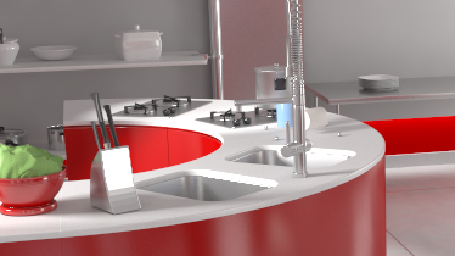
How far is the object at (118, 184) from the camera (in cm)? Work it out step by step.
Edge pixels: (115, 146), (115, 214)
Physical span ≈ 19.3 cm
Span in the image = 214 - 146 = 68 px
Focal length ≈ 1080 px
Distance = focal length * physical span / span in the image = 1080 * 19.3 / 68 = 306.5 cm
